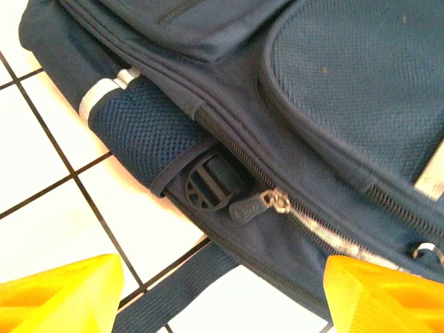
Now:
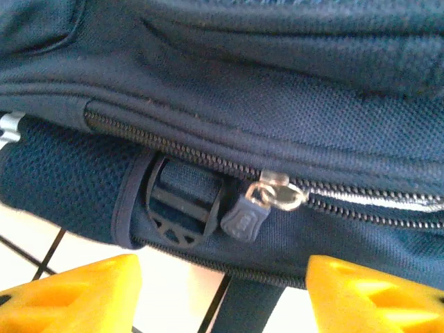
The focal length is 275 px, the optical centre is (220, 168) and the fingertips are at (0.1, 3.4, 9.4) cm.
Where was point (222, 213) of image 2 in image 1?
[233, 200]
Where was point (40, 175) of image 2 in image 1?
[130, 122]
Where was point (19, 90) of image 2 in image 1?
[163, 71]
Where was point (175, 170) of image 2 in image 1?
[220, 162]
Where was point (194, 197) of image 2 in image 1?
[221, 183]
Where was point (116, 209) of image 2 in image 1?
[168, 166]
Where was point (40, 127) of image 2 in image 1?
[147, 90]
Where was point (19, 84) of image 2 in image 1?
[166, 69]
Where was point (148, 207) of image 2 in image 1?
[190, 174]
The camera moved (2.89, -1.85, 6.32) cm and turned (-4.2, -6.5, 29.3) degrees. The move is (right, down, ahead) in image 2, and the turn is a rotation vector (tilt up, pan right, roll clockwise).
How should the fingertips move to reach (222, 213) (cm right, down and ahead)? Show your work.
In image 1: (233, 200)
Lens distortion: small
Without the rotation = (233, 200) rotated by (4.2, 6.5, -29.3) degrees = (272, 162)
Disparity in y = 162 − 213 = -51 px
Pixels from centre = 162 − 168 = -6 px
Depth = (focal length × move down − pixels from centre × move ahead) / disparity = (275 × (-1.85) − (-6) × 6.32) / (-51) = (-508.75 − (-37.92)) / (-51) = -470.83 / (-51) = 9.2 cm
Right of the camera = (x − centre x) × depth / focal length = (222 − 220) × 9.2 / 275 = 0.1 cm
Down from the camera = (y − centre y) × depth / focal length = (213 − 168) × 9.2 / 275 = 1.5 cm
Offset = (right, down, depth) − fingertips = (0.1, 1.5, 9.2) − (0.1, 3.4, 9.4) = (0.0, -1.9, -0.2) cm
If I closed now, would that point be between the fingertips? maybe
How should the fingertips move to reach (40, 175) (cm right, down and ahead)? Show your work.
In image 1: (130, 122)
Lens distortion: small
Without the rotation = (130, 122) rotated by (4.2, 6.5, -29.3) degrees = (146, 145)
Disparity in x = 146 − 40 = 106 px
Pixels from centre = 146 − 220 = -74 px
Depth = (focal length × move right − pixels from centre × move ahead) / disparity = (275 × 2.89 − (-74) × 6.32) / 106 = (794.75 − (-467.68)) / 106 = 1262.43 / 106 = 11.9 cm
Right of the camera = (x − centre x) × depth / focal length = (40 − 220) × 11.9 / 275 = -7.8 cm
Down from the camera = (y − centre y) × depth / focal length = (175 − 168) × 11.9 / 275 = 0.3 cm
Offset = (right, down, depth) − fingertips = (-7.8, 0.3, 11.9) − (0.1, 3.4, 9.4) = (-7.9, -3.1, 2.5) cm
If I closed now, would that point be between the fingertips? no
